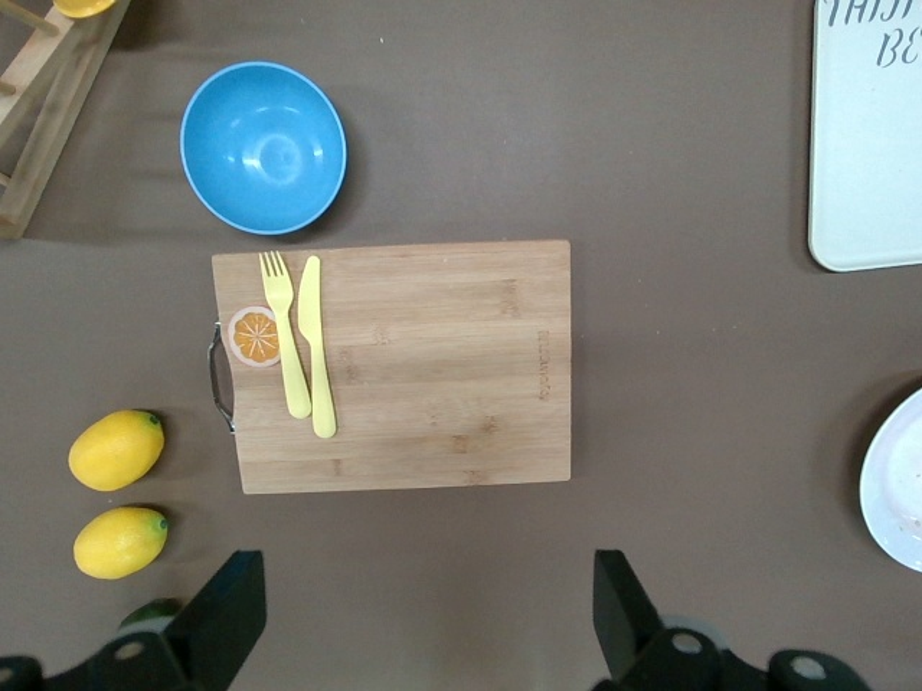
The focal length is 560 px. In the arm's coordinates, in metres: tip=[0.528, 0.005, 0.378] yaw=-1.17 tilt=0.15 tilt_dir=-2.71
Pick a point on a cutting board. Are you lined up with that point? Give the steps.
Cutting board: at (447, 337)
Going straight down, the gripper lands at: (452, 325)
Gap right in the image ≈ -0.005 m
Gap up in the image ≈ -0.012 m
Image right, in the arm's axes = (cos(yaw), sin(yaw)) = (cos(-1.17), sin(-1.17)) = (0.390, -0.921)
Image up, in the arm's axes = (-sin(yaw), cos(yaw)) = (0.921, 0.390)
Move = gap right × image right + gap up × image up = -0.005 × (0.390, -0.921) + (-0.012) × (0.921, 0.390) = (-0.013, 0.000) m
Target = tip + move = (0.528, 0.005) + (-0.013, 0.000) = (0.515, 0.005) m
Length of the move = √((-0.013)² + 0.000²) = 0.013 m
Lined up (within 0.02 m)? 0.013 < 0.02, so yes
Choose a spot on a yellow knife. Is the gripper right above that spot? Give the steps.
Yellow knife: at (309, 294)
Going straight down, the gripper lands at: (452, 325)
Gap right in the image ≈ -0.131 m
Gap up in the image ≈ 0.033 m
Image right, in the arm's axes = (cos(yaw), sin(yaw)) = (cos(-1.17), sin(-1.17)) = (0.390, -0.921)
Image up, in the arm's axes = (-sin(yaw), cos(yaw)) = (0.921, 0.390)
Move = gap right × image right + gap up × image up = -0.131 × (0.390, -0.921) + 0.033 × (0.921, 0.390) = (-0.021, 0.134) m
Target = tip + move = (0.528, 0.005) + (-0.021, 0.134) = (0.507, 0.139) m
Length of the move = √((-0.021)² + 0.134²) = 0.136 m
Lined up (within 0.02 m)? 0.136 ≥ 0.02, so no
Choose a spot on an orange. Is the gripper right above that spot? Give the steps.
Orange: at (251, 330)
Going straight down, the gripper lands at: (452, 325)
Gap right in the image ≈ -0.187 m
Gap up in the image ≈ 0.000 m
Image right, in the arm's axes = (cos(yaw), sin(yaw)) = (cos(-1.17), sin(-1.17)) = (0.390, -0.921)
Image up, in the arm's axes = (-sin(yaw), cos(yaw)) = (0.921, 0.390)
Move = gap right × image right + gap up × image up = -0.187 × (0.390, -0.921) + 0.000 × (0.921, 0.390) = (-0.073, 0.172) m
Target = tip + move = (0.528, 0.005) + (-0.073, 0.172) = (0.455, 0.177) m
Length of the move = √((-0.073)² + 0.172²) = 0.187 m
Lined up (within 0.02 m)? 0.187 ≥ 0.02, so no
